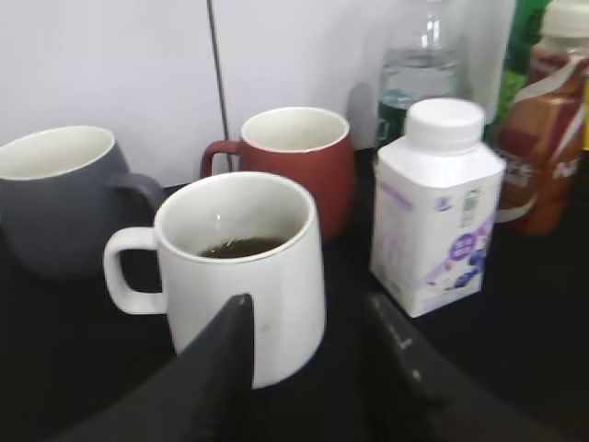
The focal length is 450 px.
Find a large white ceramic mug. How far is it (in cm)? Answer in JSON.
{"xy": [244, 271], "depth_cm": 19.4}
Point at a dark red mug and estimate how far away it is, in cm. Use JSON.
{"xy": [299, 157], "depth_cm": 28.4}
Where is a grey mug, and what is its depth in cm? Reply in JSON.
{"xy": [60, 197], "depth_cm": 27.5}
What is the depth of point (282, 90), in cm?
39.7
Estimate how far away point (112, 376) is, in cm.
24.2
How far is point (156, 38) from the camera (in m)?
0.34
